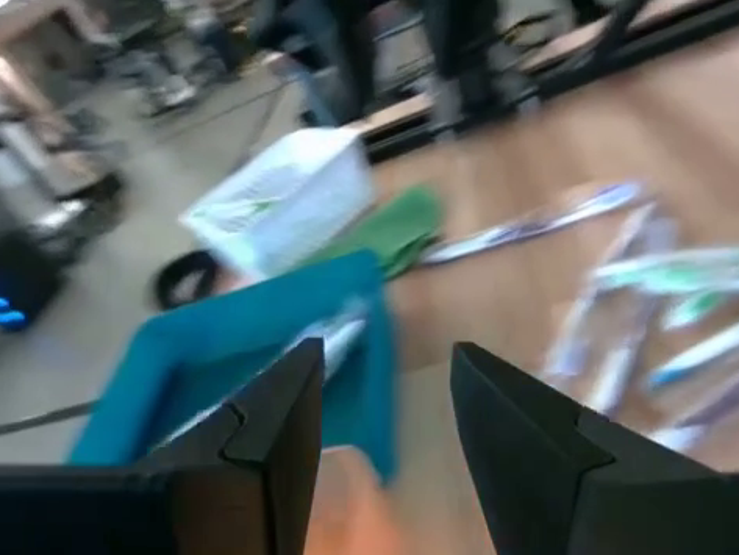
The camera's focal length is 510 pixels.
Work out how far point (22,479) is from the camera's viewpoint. 33 mm
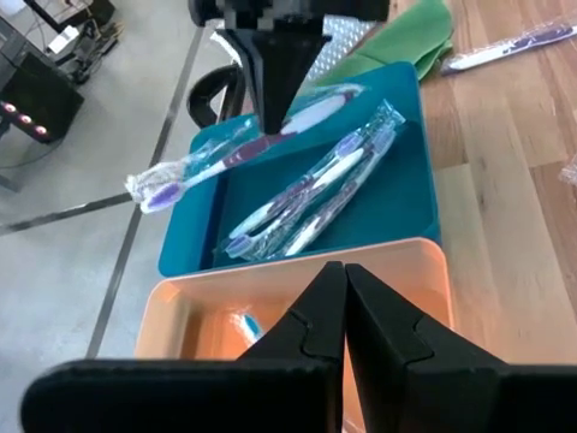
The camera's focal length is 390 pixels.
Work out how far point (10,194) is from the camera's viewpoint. 3303 mm
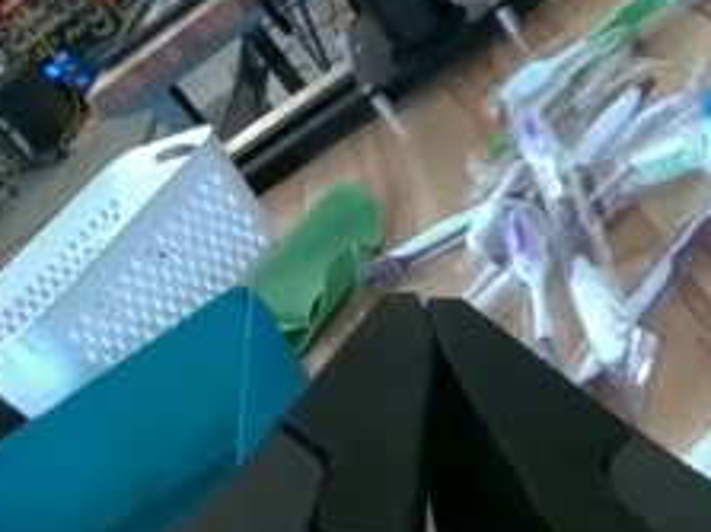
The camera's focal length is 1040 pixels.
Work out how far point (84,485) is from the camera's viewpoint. 520 mm
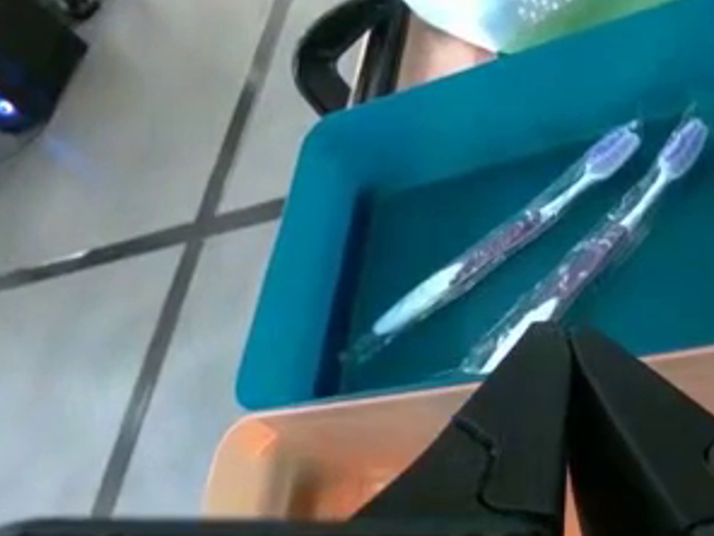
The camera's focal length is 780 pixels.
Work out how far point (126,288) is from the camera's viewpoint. 2486 mm
